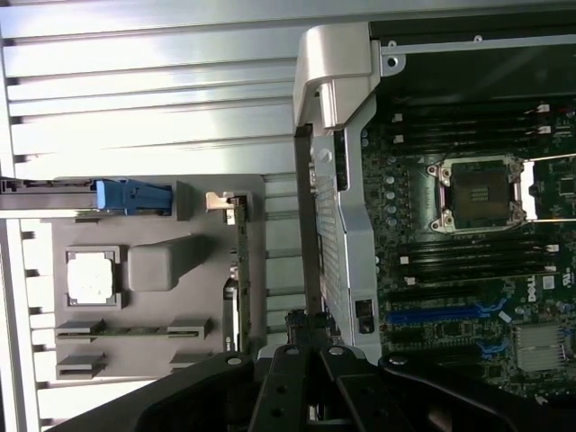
- Need depth of the spot at pixel (345, 228) from the camera. I need it in cm. Use a full sentence.
- As far as I can tell, the spot at pixel (345, 228) is 20.5 cm from the camera.
- Is the spot at pixel (304, 28) at less than 80 cm from the camera? (Y/N)
- Y
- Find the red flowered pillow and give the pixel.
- I don't see the red flowered pillow anywhere in the frame.
- Estimate the camera's range to the tray @ (82, 229). I need it in cm. Use a full sentence.
- The camera sees the tray @ (82, 229) at a depth of 36.0 cm.
